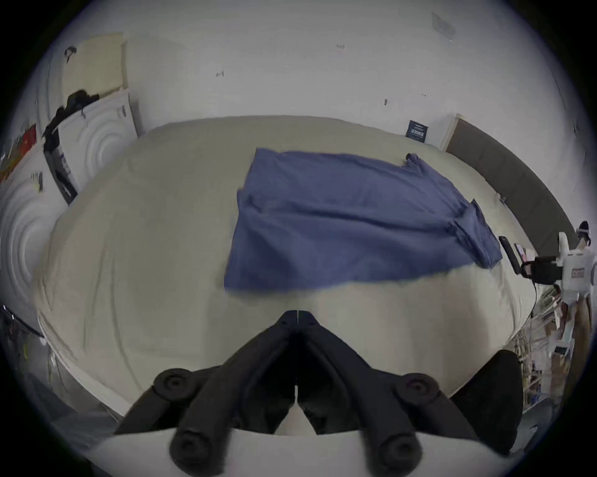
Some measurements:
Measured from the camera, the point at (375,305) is 8 inches away.
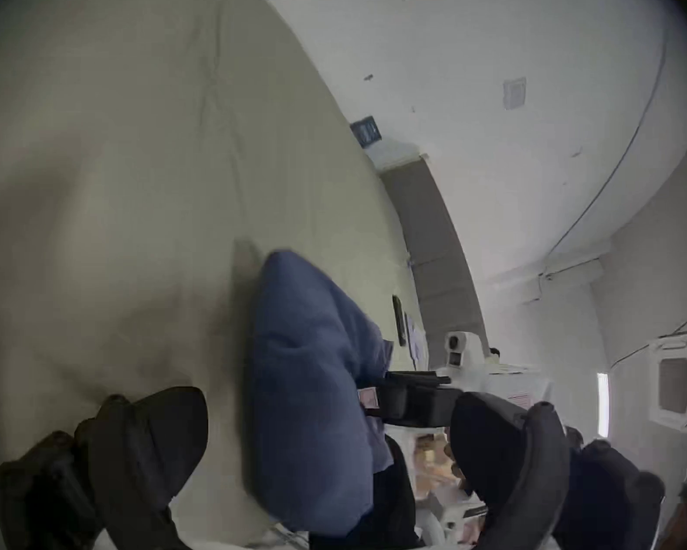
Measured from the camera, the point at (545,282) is 176 inches away.
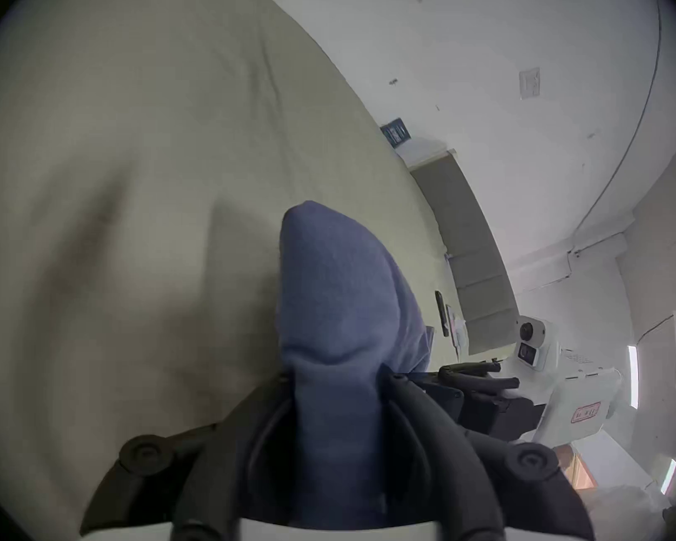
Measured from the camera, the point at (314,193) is 8 inches away.
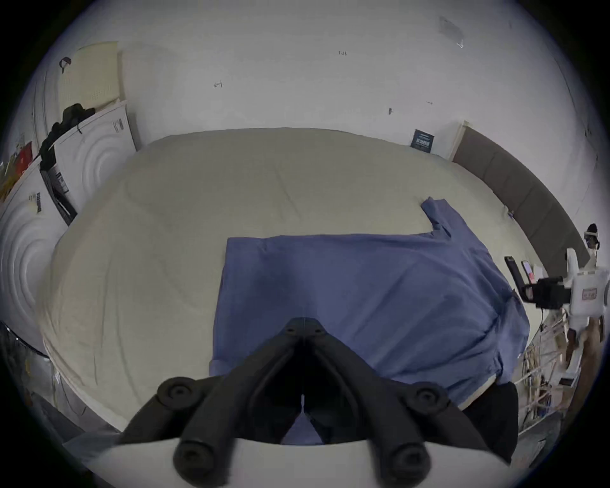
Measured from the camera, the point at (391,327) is 9 inches away.
